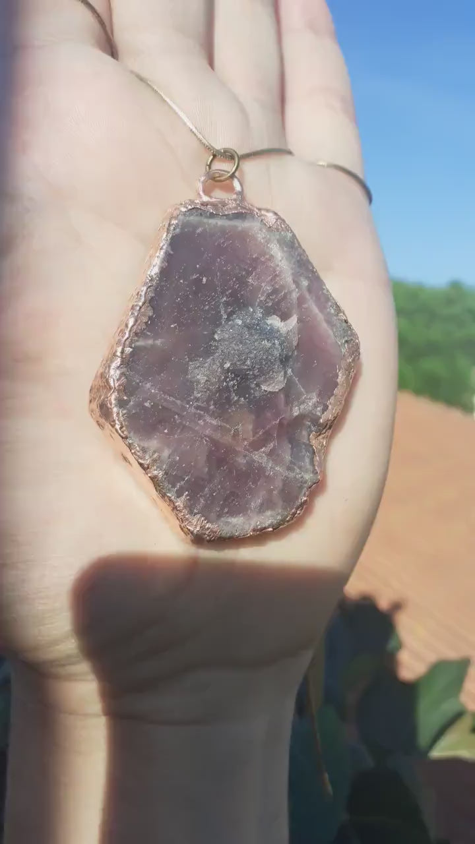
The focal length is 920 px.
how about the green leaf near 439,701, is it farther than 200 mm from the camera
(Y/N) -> Y
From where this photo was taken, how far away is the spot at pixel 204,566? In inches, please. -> 9.9 in
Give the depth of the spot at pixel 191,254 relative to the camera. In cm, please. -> 25.4 cm
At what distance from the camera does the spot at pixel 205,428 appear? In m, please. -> 0.251 m
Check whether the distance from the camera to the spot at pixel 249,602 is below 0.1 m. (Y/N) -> N
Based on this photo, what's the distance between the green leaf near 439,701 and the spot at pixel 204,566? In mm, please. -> 200 mm
